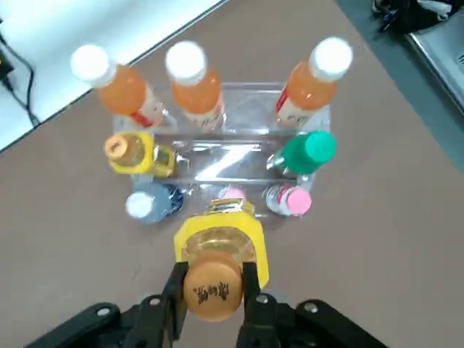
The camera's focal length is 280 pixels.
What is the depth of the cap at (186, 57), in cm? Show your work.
Real size ~ 4.2 cm
Endpoints: (186, 40), (186, 84)
Size in pixels = 84 - 40 = 44 px
Distance from the camera = focal length * real size / size in pixels = 280 * 4.2 / 44 = 26.7 cm
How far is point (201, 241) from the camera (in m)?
0.163
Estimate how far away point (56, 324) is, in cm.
64.1
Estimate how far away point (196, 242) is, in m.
0.164
